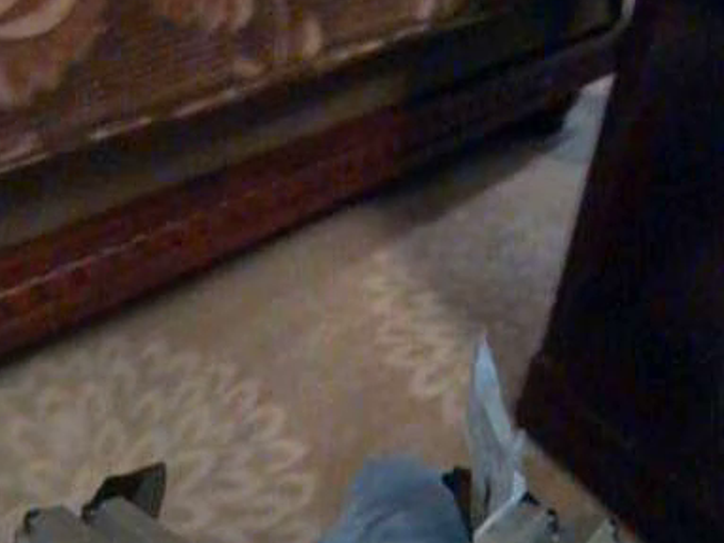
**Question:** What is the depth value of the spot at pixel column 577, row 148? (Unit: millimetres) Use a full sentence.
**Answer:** In this image, the depth of the spot at pixel column 577, row 148 is roughly 1330 mm.

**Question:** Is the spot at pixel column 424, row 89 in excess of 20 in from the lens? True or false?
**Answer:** true

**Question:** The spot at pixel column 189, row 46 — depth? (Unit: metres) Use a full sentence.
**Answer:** Relative to the camera, the spot at pixel column 189, row 46 sits at a depth of 0.567 m.

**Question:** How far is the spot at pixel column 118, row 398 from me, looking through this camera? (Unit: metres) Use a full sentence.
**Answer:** The depth of the spot at pixel column 118, row 398 is 0.709 m.

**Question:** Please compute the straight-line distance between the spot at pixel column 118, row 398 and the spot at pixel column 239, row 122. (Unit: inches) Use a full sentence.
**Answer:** The 3D distance between the spot at pixel column 118, row 398 and the spot at pixel column 239, row 122 comes to 11.5 in.

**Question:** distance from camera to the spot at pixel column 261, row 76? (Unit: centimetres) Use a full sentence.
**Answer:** The camera is separated from the spot at pixel column 261, row 76 by 63.4 cm.

